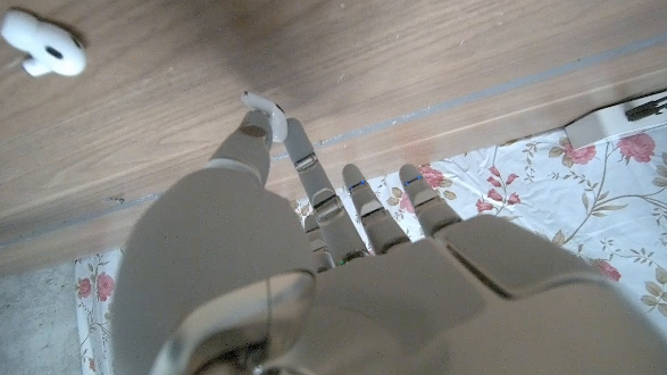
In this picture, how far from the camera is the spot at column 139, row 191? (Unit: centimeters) ~28.3 cm.
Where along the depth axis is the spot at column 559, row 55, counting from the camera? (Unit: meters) ~0.225 m.
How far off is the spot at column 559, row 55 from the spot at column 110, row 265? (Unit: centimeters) ~91.2 cm.
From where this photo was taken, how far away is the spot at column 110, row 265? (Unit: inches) ~24.5 in.
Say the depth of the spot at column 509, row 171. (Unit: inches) ~19.6 in.
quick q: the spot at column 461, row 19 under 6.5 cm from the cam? No.
